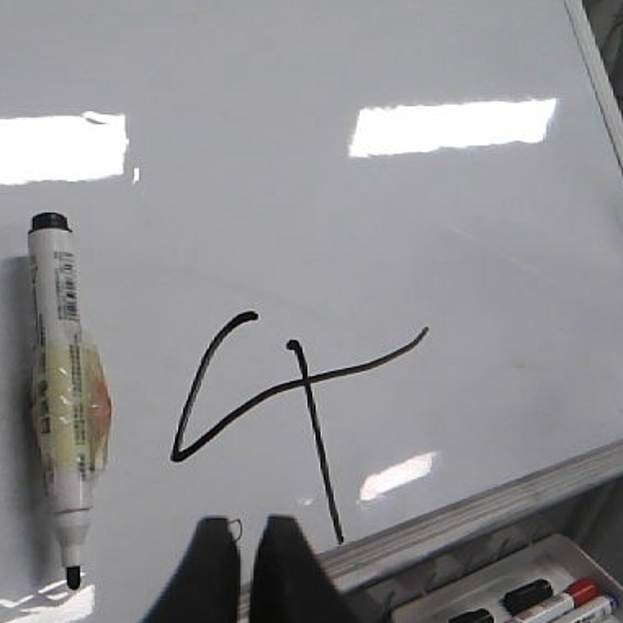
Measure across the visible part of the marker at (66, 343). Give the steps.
Actual size ≈ 13.1 cm
Edge pixels: (59, 215), (81, 568)
Apparent size = √((81 − 59)² + (568 − 215)²) = 354 px
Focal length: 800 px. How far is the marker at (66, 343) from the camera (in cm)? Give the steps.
Distance from the camera = focal length × actual size ÷ apparent size = 800 × 13.1 ÷ 354 = 29.6 cm
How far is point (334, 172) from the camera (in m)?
0.414
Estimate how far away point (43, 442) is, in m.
0.285
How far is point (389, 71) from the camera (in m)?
0.452
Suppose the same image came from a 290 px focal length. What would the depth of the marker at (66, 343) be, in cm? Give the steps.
Distance from the camera = focal length × actual size ÷ apparent size = 290 × 13.1 ÷ 354 = 10.7 cm
